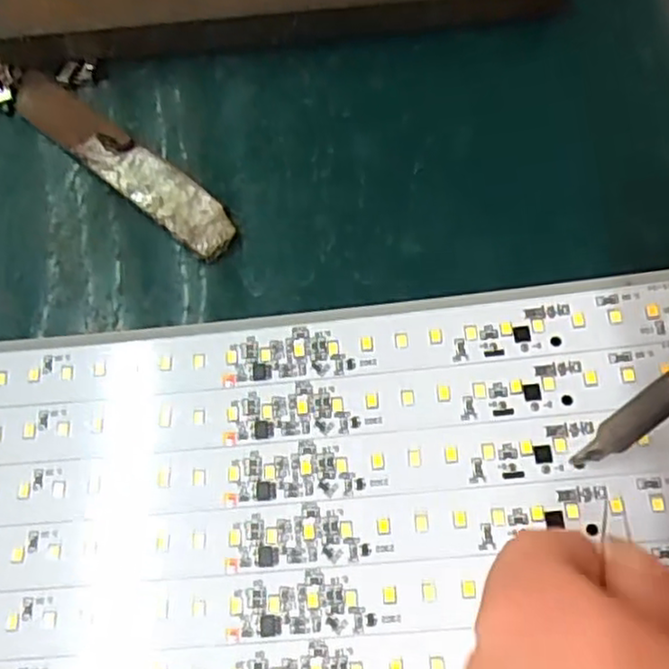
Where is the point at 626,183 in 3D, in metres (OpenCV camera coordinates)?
(0.094, -0.049, 0.233)

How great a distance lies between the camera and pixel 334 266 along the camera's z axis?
0.744 ft

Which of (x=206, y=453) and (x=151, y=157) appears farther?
(x=151, y=157)

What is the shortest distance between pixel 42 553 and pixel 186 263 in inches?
3.70

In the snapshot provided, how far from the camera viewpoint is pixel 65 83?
257 mm

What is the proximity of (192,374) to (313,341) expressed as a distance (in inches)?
1.45

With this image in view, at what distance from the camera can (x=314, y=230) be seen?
0.757ft

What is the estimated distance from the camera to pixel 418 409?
0.20m

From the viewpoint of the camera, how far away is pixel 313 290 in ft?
0.73

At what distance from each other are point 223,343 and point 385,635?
9.2 cm

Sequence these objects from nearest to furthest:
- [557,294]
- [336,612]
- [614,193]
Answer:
[336,612], [557,294], [614,193]

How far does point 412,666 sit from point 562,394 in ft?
0.26

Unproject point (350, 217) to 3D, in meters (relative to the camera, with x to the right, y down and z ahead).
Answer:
(0.005, -0.038, 0.232)

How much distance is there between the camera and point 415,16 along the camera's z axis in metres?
0.25

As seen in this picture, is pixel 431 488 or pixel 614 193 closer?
pixel 431 488

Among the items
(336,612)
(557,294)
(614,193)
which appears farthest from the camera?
(614,193)

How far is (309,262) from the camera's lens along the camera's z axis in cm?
22.7

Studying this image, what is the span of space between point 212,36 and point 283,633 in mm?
195

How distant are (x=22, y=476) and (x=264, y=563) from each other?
7.4 cm

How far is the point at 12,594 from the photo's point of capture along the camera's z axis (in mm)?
192

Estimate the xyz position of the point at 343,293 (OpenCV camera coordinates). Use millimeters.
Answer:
(3, -13, 221)

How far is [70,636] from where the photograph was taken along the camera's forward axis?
0.617 ft

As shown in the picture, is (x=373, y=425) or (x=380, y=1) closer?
(x=373, y=425)
